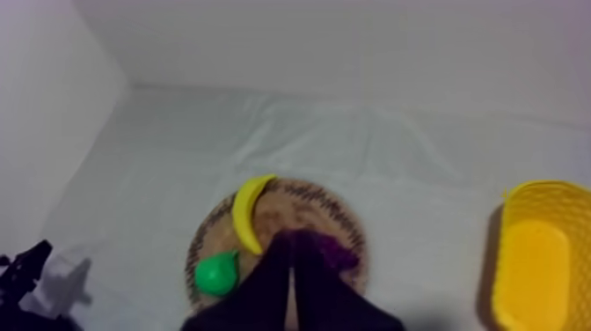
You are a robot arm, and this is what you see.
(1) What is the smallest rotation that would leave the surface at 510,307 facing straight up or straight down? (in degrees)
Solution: 1
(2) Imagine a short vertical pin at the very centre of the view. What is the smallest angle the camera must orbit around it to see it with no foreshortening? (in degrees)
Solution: 52
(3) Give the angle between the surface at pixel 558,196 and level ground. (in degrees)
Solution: 87
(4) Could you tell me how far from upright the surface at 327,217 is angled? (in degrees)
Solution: 81
